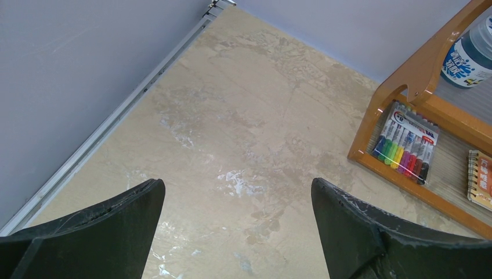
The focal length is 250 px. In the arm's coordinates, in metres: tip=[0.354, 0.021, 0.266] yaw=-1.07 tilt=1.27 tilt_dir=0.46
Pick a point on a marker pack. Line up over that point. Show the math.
Marker pack: at (404, 149)
Where the gripper would land: (217, 228)
Error right in the image ≈ 0.317 m
Error up in the image ≈ 0.134 m
Image right, in the arm's axes = (cos(yaw), sin(yaw)) = (cos(-1.07), sin(-1.07)) = (0.480, -0.877)
Image up, in the arm's axes = (-sin(yaw), cos(yaw)) = (0.877, 0.480)
Move = error right × image right + error up × image up = 0.317 × (0.480, -0.877) + 0.134 × (0.877, 0.480) = (0.270, -0.214) m
New position = tip + move = (0.354, 0.021) + (0.270, -0.214) = (0.624, -0.193) m
Distance to move = √(0.270² + (-0.214)²) = 0.345 m
Lined up already (within 0.02 m)? 0.345 ≥ 0.02, so no
